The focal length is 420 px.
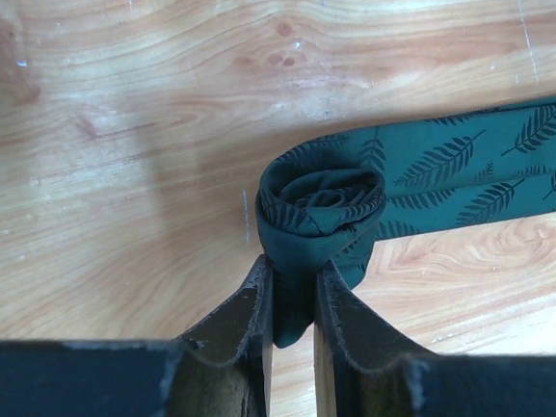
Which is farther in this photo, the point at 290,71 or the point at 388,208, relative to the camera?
the point at 388,208

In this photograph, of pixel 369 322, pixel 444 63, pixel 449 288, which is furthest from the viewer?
pixel 449 288

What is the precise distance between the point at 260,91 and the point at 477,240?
13.1 cm

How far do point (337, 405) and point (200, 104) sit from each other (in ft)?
0.391

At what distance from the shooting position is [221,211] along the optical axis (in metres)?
0.169

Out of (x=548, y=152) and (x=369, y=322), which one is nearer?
(x=369, y=322)

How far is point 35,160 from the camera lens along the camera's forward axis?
14.8 centimetres

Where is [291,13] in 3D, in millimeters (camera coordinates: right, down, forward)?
(5, -71, 152)

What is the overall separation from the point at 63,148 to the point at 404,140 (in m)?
0.129

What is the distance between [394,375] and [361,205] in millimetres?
95

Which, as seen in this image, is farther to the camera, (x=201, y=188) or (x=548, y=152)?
(x=548, y=152)

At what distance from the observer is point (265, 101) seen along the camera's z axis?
159mm

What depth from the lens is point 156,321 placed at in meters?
0.177

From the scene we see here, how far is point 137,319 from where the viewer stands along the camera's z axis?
0.574 ft

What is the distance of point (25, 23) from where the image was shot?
0.444ft

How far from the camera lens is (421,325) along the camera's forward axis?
0.695ft

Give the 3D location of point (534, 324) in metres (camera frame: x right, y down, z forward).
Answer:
(0.149, 0.067, 0.232)

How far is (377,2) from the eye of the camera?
0.157 m

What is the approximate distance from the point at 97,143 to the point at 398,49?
119 mm

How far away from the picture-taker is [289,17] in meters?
0.152

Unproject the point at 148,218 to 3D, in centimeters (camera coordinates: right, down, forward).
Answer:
(-4.9, 0.4, 16.3)

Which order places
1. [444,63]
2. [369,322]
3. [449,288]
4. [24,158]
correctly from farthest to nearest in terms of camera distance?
[449,288]
[444,63]
[24,158]
[369,322]

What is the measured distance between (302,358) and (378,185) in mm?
102
